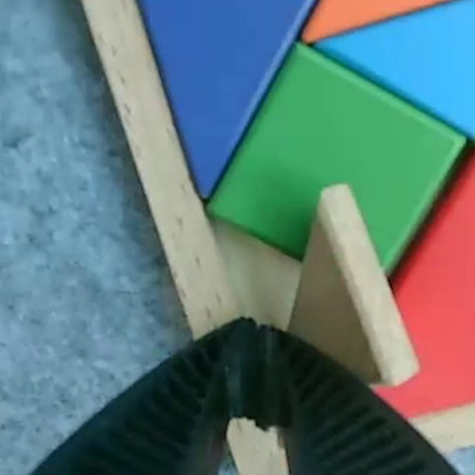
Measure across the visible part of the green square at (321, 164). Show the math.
True span ≈ 3.6 cm
Opposite edges: (250, 126), (423, 220)
Span in the image = √((423 - 250)² + (220 - 126)²) = 197 px
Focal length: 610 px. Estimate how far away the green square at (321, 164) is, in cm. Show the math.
Distance = focal length × true span / span in the image = 610 × 3.6 / 197 = 11.1 cm
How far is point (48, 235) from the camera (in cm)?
12.4
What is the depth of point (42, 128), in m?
0.12
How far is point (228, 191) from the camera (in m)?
0.11
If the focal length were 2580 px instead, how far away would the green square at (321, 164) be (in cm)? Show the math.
Distance = focal length × true span / span in the image = 2580 × 3.6 / 197 = 47.1 cm
